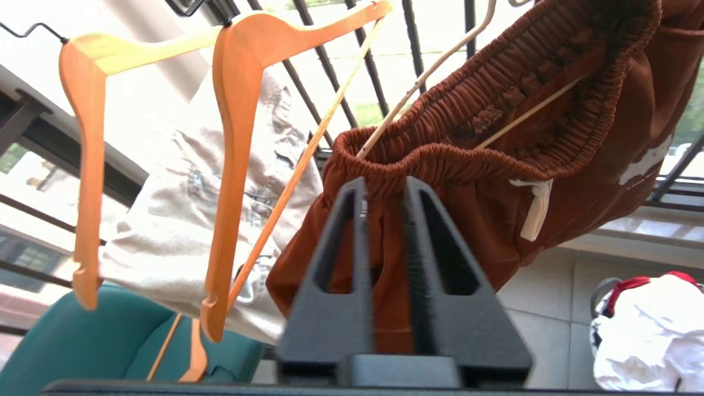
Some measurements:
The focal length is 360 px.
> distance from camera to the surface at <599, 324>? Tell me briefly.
Roughly 96.1 cm.
